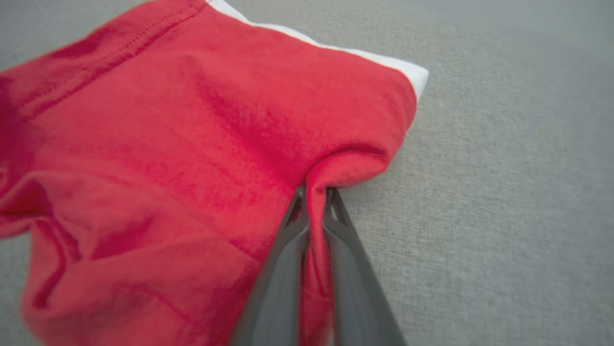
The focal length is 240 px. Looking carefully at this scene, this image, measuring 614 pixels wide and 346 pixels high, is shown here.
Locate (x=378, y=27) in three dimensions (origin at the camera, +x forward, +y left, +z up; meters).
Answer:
(0.228, -0.069, 0.141)

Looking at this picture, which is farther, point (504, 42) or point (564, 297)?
point (504, 42)

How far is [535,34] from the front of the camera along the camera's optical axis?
0.25 meters

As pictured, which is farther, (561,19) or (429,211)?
(561,19)

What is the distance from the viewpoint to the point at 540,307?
0.337 ft

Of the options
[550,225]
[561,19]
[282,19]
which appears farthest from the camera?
[561,19]

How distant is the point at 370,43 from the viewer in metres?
0.21

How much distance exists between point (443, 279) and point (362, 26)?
22.3 centimetres

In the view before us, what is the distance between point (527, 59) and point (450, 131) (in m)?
0.15

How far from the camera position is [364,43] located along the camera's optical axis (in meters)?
0.21

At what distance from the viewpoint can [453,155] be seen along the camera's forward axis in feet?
0.47

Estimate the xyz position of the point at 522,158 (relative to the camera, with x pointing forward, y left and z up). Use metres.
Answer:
(0.146, -0.136, 0.008)

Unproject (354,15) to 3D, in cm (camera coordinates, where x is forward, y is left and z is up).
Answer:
(24.1, -4.9, 16.1)

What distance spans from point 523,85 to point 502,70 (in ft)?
0.07

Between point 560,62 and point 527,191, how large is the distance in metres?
0.19

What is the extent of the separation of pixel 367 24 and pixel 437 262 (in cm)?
22.0

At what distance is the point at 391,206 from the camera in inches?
4.95

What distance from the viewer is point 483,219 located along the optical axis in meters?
0.12

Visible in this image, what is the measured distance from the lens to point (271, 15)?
0.23m

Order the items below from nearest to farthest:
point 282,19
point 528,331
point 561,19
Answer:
point 528,331 → point 282,19 → point 561,19

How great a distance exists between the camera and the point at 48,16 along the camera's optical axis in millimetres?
228

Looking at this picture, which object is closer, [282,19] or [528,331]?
[528,331]

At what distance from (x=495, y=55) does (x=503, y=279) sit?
8.15 inches
